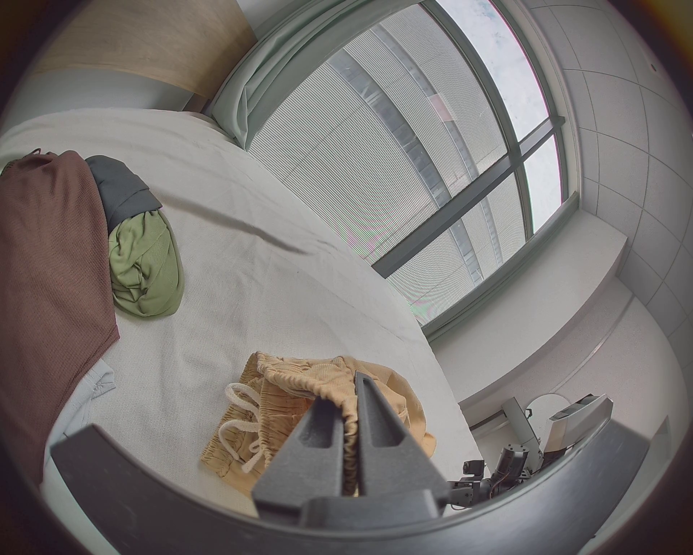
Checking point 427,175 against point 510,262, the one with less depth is point 427,175.
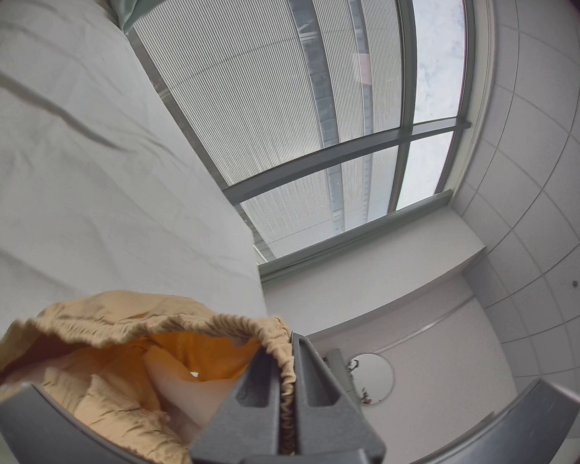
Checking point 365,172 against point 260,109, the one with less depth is point 260,109.
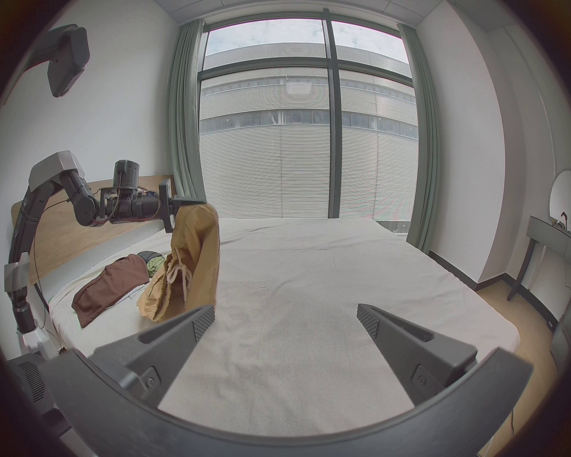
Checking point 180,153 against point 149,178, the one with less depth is point 149,178.
